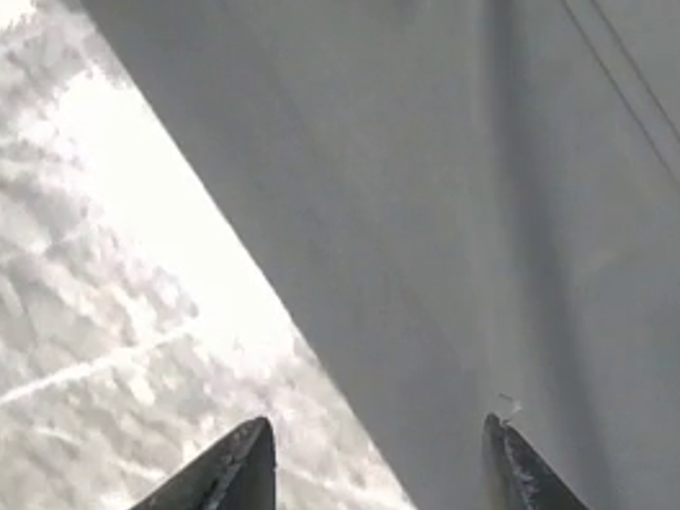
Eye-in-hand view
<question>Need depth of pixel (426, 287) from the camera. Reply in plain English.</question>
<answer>Pixel (426, 287) is at a depth of 11.3 inches.</answer>
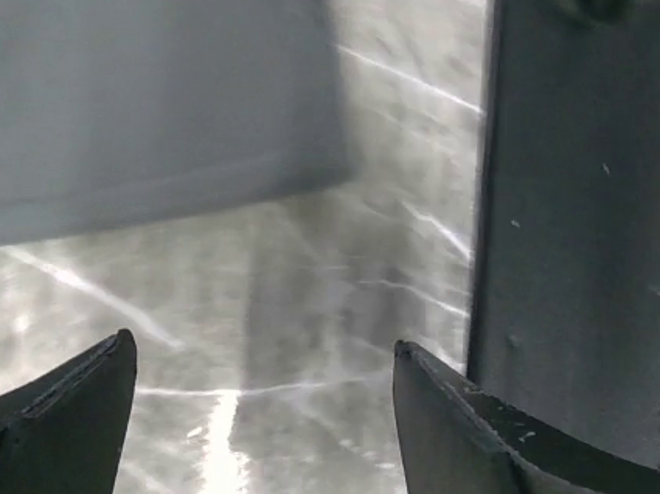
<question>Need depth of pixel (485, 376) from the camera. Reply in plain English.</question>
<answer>Pixel (485, 376) is at a depth of 8.5 inches.</answer>
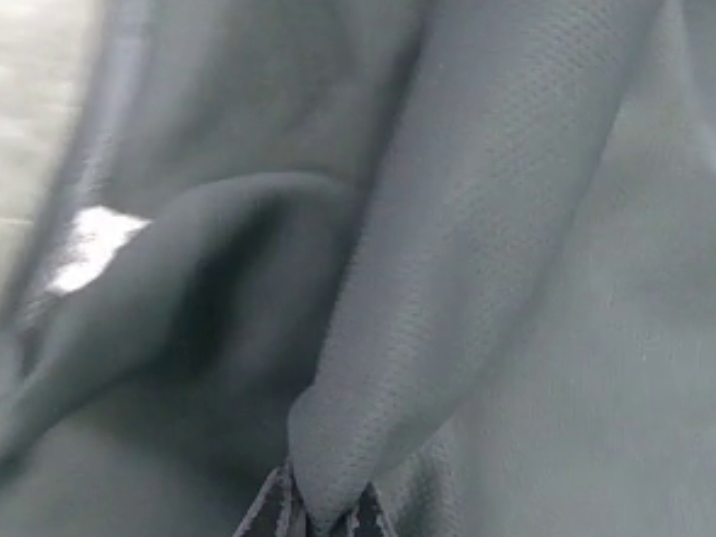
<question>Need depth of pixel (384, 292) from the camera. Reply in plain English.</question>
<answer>Pixel (384, 292) is at a depth of 5.4 inches.</answer>
